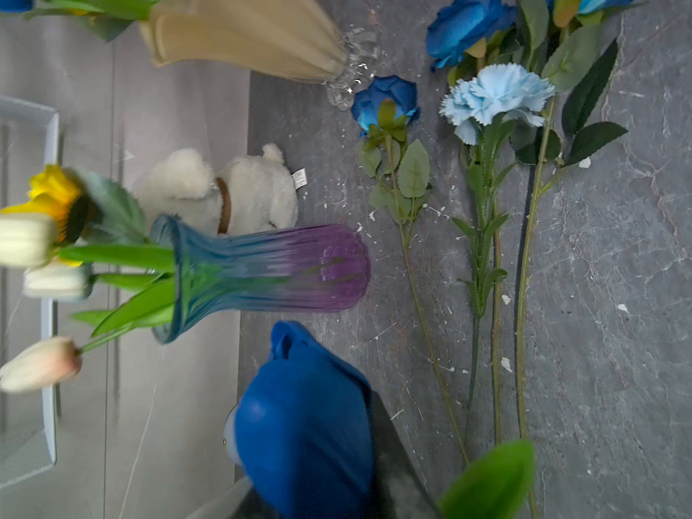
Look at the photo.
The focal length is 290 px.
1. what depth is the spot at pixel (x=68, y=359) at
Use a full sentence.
The spot at pixel (x=68, y=359) lies at roughly 228 millimetres from the camera.
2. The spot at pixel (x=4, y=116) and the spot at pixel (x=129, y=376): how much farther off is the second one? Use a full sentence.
The range offset of the spot at pixel (x=129, y=376) beyond the spot at pixel (x=4, y=116) is 147 millimetres.
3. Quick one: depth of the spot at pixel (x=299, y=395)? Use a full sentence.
The distance between the camera and the spot at pixel (x=299, y=395) comes out to 59 millimetres.
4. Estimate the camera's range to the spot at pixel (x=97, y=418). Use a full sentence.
From where the picture was taken, the spot at pixel (x=97, y=418) is about 498 millimetres away.
